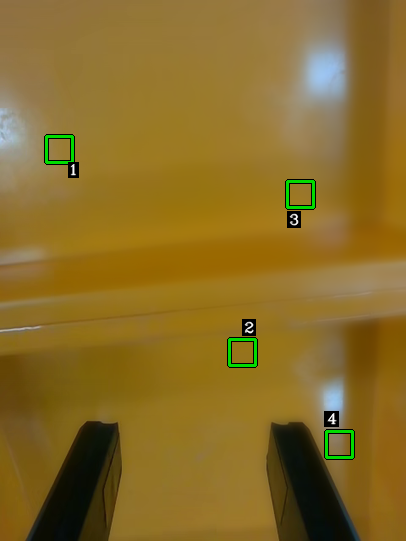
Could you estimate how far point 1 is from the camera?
0.210 meters

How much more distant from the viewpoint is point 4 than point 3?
0.055 meters

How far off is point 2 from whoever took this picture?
0.250 meters

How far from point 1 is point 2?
0.188 meters

